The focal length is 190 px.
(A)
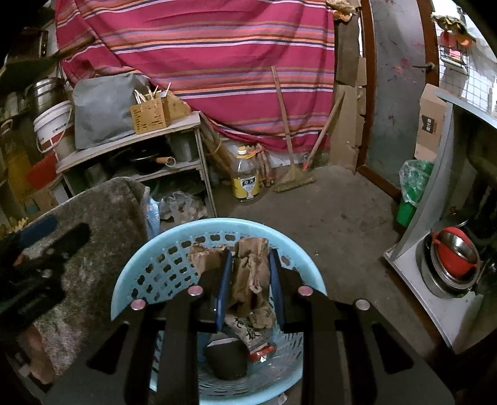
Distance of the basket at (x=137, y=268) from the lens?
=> 21.7 centimetres
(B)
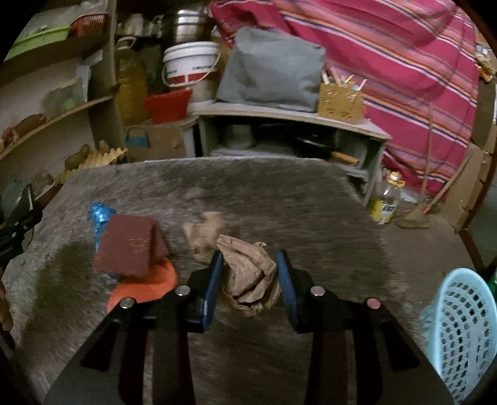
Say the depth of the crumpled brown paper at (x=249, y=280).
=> 10.0 centimetres
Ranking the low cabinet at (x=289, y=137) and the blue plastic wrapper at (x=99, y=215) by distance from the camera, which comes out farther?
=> the low cabinet
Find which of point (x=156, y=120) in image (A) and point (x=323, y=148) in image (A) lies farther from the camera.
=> point (x=323, y=148) in image (A)
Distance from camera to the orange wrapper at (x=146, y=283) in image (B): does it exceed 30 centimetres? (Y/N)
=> N
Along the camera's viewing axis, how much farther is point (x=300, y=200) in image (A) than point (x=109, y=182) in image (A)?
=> 70.9 centimetres
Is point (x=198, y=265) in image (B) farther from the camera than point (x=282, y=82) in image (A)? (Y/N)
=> N
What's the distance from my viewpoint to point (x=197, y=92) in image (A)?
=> 93.1 centimetres
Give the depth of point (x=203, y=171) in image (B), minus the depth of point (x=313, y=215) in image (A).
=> -67.4 centimetres
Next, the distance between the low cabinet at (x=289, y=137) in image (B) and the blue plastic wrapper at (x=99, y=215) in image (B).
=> 76.8 centimetres
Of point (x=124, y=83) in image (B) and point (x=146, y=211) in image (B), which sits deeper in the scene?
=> point (x=124, y=83) in image (B)
